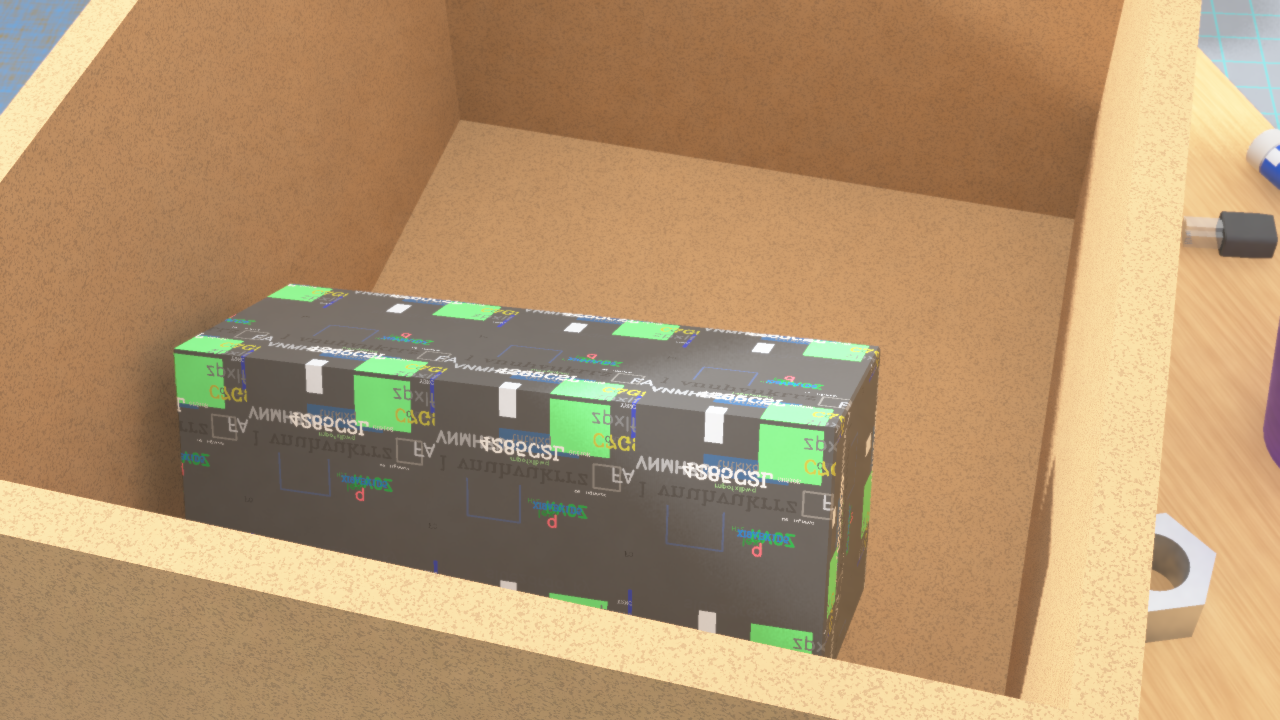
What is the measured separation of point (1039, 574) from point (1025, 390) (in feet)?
0.566

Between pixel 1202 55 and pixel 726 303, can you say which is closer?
pixel 726 303

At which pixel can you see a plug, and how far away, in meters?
(1232,234), 0.708 meters

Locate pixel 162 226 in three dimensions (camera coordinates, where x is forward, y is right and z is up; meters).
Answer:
(0.523, -0.145, 0.040)

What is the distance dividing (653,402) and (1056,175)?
0.304m

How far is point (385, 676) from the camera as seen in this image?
0.363 metres

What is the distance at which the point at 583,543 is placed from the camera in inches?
19.46

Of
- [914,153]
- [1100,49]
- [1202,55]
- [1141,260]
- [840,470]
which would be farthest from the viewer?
[1202,55]

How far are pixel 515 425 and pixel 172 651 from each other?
136 millimetres

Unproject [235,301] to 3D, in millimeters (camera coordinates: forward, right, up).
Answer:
(584, -137, 20)

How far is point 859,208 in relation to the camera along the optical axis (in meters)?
0.737

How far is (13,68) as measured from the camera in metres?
2.177

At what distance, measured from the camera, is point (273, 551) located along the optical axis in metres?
0.357

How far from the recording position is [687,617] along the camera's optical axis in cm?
49.2

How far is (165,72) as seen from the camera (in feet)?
1.666

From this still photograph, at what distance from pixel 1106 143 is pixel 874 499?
15.2cm

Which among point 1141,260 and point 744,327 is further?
point 744,327

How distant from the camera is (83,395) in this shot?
1.625 feet
